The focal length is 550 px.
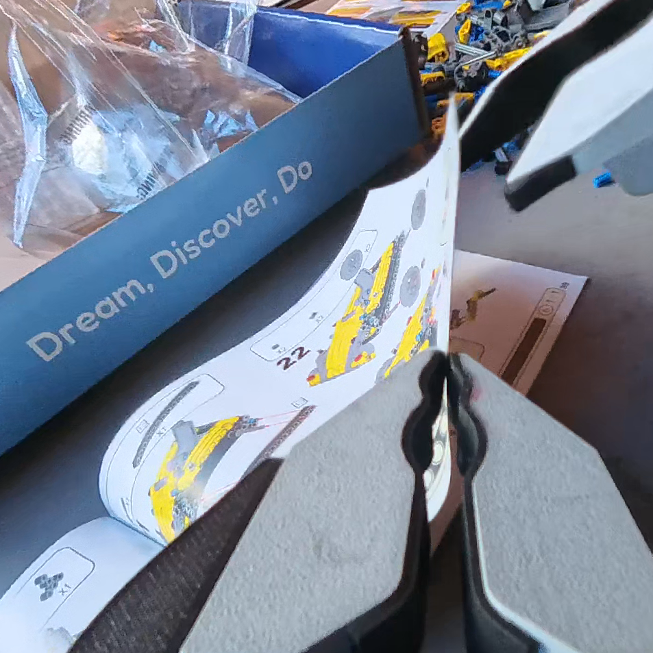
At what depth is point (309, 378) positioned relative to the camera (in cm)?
22.0

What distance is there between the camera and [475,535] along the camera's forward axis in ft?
0.243

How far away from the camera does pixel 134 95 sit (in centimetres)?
30.8

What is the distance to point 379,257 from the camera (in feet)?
0.693

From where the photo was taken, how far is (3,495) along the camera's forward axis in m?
0.258

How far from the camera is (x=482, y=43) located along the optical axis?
0.414m

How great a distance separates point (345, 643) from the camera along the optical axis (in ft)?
0.206
